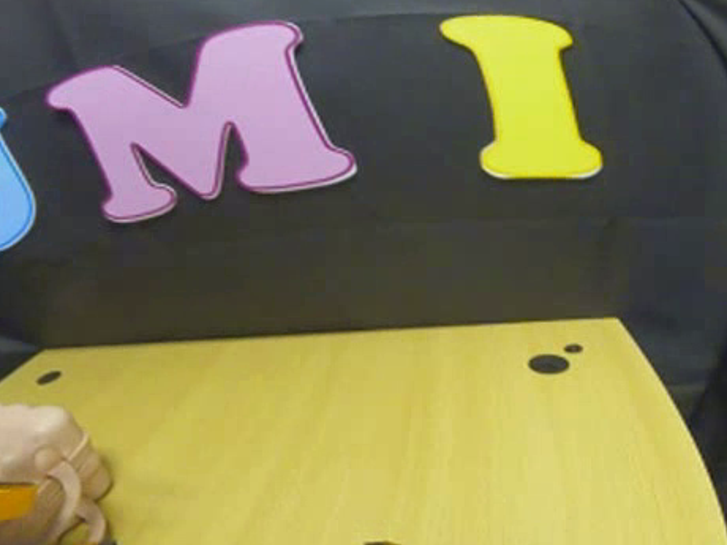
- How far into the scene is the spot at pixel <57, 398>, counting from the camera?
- 687 millimetres.
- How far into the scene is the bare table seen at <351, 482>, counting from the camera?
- 454 millimetres.
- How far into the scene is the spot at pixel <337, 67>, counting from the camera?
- 565 millimetres.
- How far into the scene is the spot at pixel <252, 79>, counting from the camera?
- 570 millimetres.
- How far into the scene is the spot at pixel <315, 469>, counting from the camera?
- 479 millimetres.
